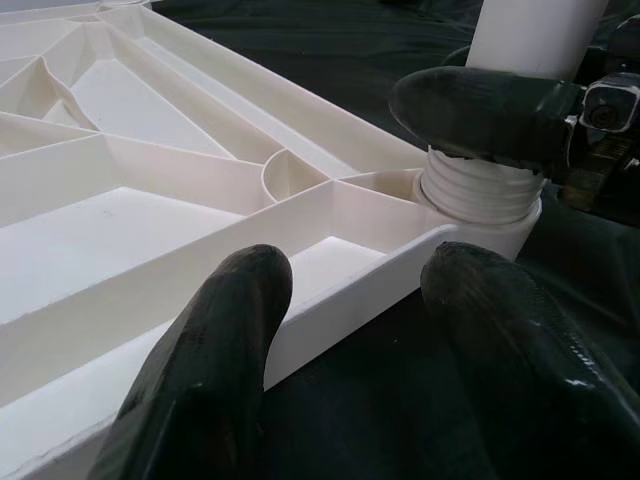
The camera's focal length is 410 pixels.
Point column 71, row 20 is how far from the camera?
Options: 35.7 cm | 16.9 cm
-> 35.7 cm
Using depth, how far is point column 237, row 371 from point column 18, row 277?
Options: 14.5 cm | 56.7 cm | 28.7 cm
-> 14.5 cm
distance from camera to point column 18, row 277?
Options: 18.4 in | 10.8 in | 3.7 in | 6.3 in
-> 6.3 in
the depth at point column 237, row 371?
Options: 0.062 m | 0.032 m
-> 0.062 m
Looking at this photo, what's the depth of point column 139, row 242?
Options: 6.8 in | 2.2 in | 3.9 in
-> 6.8 in
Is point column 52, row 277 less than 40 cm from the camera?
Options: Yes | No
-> Yes
